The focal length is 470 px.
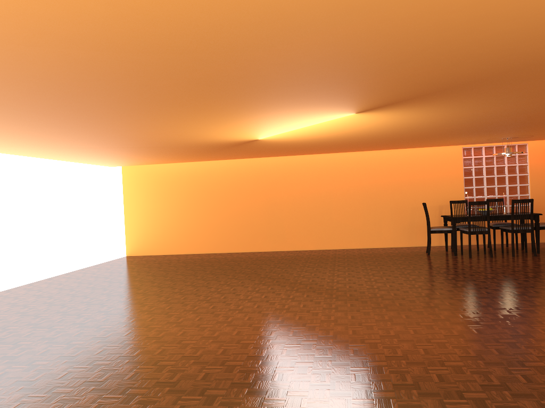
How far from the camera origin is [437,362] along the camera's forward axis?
106 inches

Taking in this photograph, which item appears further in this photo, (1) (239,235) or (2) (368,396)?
(1) (239,235)

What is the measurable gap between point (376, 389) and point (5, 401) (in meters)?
1.89

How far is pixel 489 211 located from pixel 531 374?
16.7 feet

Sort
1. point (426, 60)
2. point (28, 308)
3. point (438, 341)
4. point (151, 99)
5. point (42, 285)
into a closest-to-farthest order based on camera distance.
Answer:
point (426, 60), point (438, 341), point (151, 99), point (28, 308), point (42, 285)

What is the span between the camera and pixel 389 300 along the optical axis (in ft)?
14.1

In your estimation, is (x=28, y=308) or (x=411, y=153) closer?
(x=28, y=308)

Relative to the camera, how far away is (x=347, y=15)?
1.94 m

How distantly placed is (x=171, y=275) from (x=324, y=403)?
4.51 m

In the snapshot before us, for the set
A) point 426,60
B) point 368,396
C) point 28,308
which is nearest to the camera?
point 368,396

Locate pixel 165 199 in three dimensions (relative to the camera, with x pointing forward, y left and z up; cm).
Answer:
(905, 206, 9)

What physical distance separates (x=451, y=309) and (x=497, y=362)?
1.21 m

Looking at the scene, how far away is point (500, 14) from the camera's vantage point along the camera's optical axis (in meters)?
2.02

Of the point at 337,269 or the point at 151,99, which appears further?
the point at 337,269

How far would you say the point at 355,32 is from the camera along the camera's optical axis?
2.14 m

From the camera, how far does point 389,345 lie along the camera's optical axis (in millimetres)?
3025

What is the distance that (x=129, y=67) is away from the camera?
2525 mm

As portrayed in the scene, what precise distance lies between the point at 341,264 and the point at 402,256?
1128 mm

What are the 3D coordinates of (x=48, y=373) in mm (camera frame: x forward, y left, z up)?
(2813, 1334, -1010)

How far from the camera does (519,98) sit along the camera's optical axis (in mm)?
3929

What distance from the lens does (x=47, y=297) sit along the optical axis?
527 centimetres

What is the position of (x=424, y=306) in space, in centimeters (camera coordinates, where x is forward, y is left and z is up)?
(401, -129, -87)

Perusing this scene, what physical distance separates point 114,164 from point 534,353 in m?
7.23
